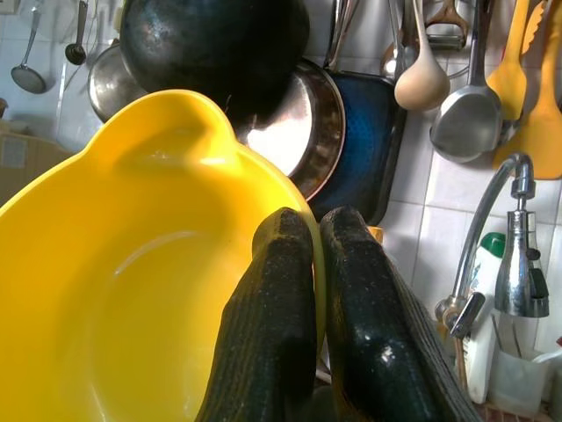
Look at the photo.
<question>Depth estimate for the spot at pixel (80, 266), please. Give it in centimetres.</question>
<answer>14.8 cm</answer>
<question>What distance separates the spot at pixel (511, 268) from the camera? Give it in centimetres.</question>
<answer>38.6 cm</answer>
<question>What depth does the camera see the spot at pixel (474, 201) at? Give it in centimetres.</question>
<answer>56.9 cm</answer>
